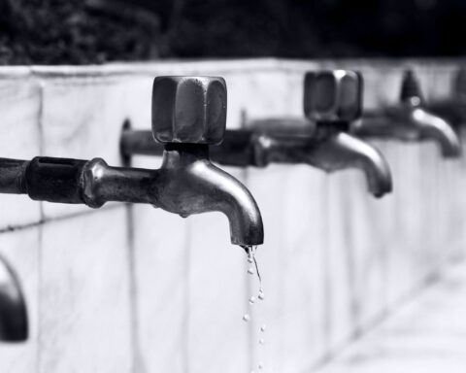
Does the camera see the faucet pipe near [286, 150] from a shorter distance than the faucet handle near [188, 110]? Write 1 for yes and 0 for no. 0
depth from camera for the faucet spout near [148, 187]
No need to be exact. 76 cm from the camera.
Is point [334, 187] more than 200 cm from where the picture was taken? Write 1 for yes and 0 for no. 0
